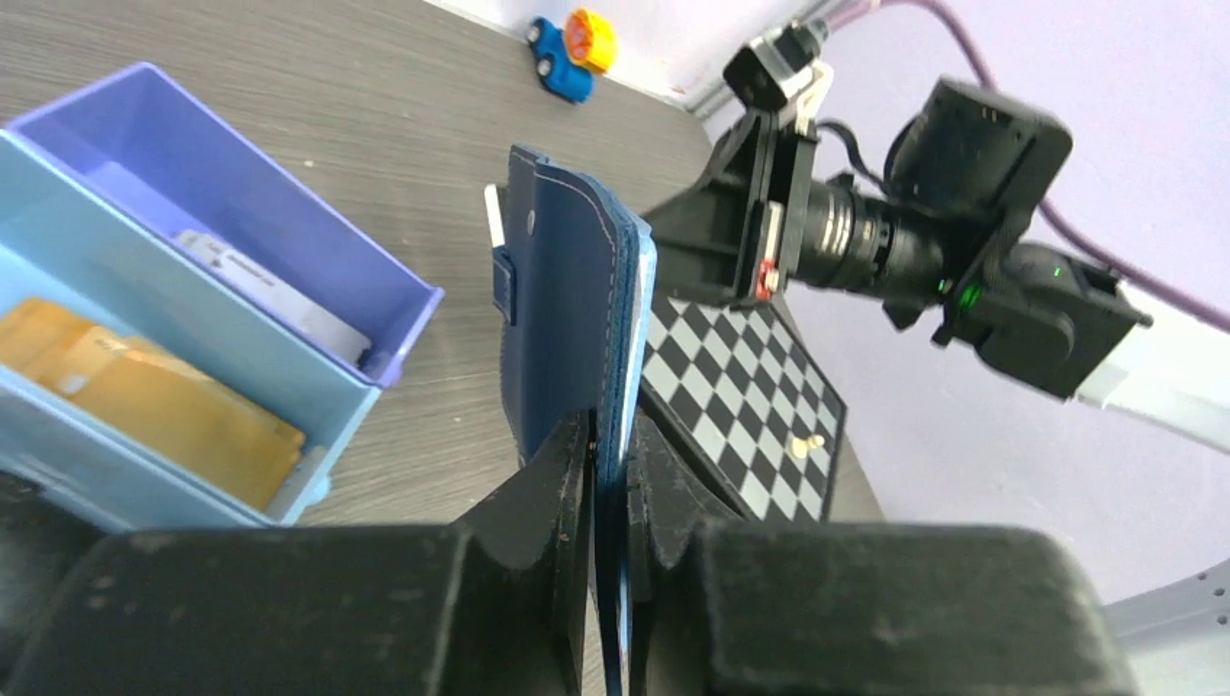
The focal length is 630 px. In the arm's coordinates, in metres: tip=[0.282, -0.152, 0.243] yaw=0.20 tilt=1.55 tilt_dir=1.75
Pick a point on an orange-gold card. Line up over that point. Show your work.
Orange-gold card: pixel (138, 392)
Where the gripper would land: (269, 624)
Offset right in the picture ≈ -0.088 m
Offset up in the picture ≈ 0.075 m
Picture right, in the arm's axes = (cos(yaw), sin(yaw)) = (cos(0.20), sin(0.20)) = (0.980, 0.199)
Picture up, in the arm's axes = (-sin(yaw), cos(yaw)) = (-0.199, 0.980)
Move = offset right × picture right + offset up × picture up = -0.088 × (0.980, 0.199) + 0.075 × (-0.199, 0.980) = (-0.101, 0.056) m
New position = tip + move = (0.282, -0.152) + (-0.101, 0.056) = (0.181, -0.096) m
Distance to move = √((-0.101)² + 0.056²) = 0.115 m
Lined up before the move (within 0.02 m)? 0.115 ≥ 0.02, so no
